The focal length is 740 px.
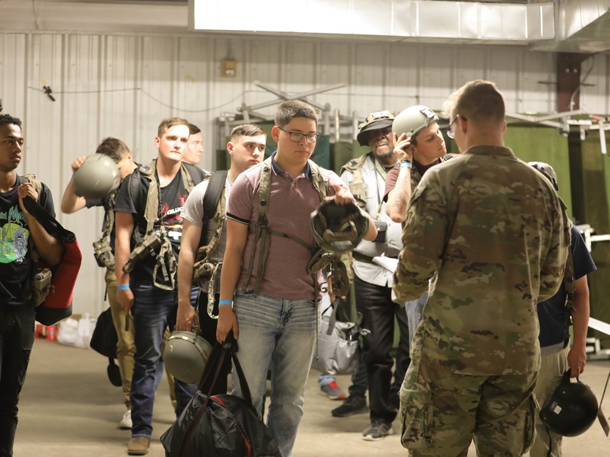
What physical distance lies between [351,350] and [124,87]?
4.59m

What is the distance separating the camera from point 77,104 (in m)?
7.99

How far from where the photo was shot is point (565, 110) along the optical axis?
826 centimetres

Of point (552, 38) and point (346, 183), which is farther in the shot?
point (552, 38)

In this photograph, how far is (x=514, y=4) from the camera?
732cm

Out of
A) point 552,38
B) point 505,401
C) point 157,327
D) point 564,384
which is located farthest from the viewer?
point 552,38

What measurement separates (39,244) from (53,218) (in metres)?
0.14

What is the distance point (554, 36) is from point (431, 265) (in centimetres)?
527

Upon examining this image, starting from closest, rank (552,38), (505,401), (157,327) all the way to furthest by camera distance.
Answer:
(505,401) → (157,327) → (552,38)

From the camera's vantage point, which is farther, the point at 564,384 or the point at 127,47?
the point at 127,47

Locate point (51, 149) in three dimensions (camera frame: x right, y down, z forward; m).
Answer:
(-2.74, -0.86, 7.99)

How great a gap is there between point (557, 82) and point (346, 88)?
7.88 ft

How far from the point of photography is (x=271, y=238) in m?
3.18

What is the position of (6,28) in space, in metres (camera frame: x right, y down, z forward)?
(-3.20, -2.14, 7.91)

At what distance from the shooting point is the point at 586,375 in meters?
6.40

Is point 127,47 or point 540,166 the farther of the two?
point 127,47

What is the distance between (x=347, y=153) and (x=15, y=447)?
4226 millimetres

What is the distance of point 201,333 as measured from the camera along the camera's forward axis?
3711 mm

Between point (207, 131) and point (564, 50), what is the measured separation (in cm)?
375

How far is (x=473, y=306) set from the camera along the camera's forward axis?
237 centimetres

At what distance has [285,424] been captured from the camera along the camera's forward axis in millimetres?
3313

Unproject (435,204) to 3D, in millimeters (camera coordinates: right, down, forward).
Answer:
(420, -78, 2381)

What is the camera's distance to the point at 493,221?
236cm
